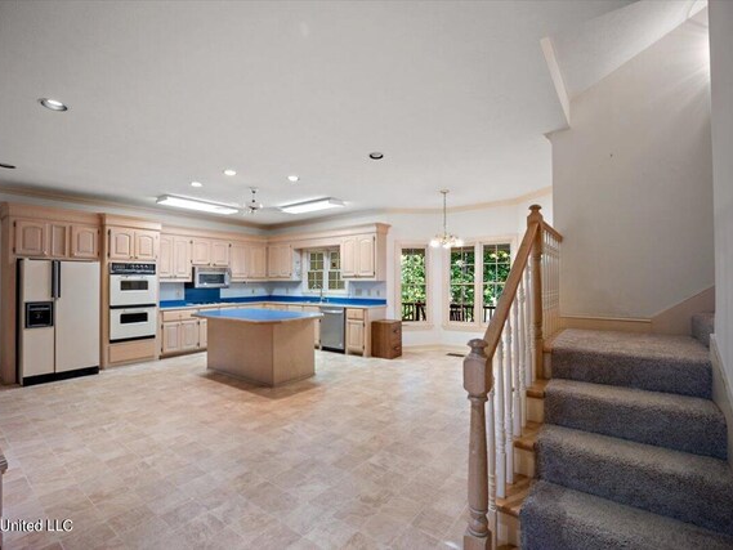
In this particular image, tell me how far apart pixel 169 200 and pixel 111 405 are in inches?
119

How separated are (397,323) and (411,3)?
4.98 meters

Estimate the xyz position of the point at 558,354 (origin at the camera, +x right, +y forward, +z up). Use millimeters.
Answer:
(1228, 2173, -511)

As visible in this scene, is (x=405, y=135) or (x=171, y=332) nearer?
(x=405, y=135)

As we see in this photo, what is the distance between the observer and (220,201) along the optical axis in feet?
19.8

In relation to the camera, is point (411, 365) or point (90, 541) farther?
point (411, 365)

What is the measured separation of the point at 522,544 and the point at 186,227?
708 centimetres

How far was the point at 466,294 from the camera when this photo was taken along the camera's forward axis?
654 cm

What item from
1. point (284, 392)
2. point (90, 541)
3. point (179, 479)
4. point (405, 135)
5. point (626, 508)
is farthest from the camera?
point (284, 392)

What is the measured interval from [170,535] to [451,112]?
339cm

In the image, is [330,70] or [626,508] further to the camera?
[330,70]

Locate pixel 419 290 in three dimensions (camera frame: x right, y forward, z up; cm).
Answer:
(106, 681, -31)

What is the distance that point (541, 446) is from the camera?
173 cm

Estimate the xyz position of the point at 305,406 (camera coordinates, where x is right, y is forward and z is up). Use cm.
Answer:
(-66, 380, -145)

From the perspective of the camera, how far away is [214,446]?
9.55 feet

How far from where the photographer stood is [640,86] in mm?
2854

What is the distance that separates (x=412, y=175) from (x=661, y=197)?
8.59ft

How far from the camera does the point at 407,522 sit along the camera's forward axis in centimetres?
197

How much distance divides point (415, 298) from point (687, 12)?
5129 mm

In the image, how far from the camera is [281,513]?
81.6 inches

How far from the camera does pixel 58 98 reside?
2.57m

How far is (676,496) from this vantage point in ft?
4.68

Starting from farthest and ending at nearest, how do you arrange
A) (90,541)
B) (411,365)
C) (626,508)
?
1. (411,365)
2. (90,541)
3. (626,508)
